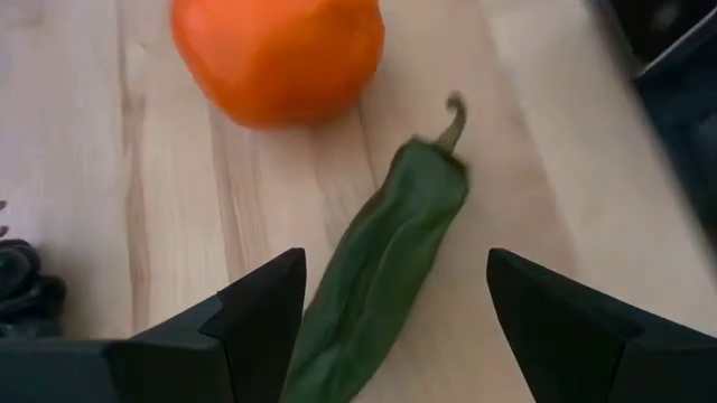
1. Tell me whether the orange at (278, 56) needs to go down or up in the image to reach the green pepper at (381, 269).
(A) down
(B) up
A
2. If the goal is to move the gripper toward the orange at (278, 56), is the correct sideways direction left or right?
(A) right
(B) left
B
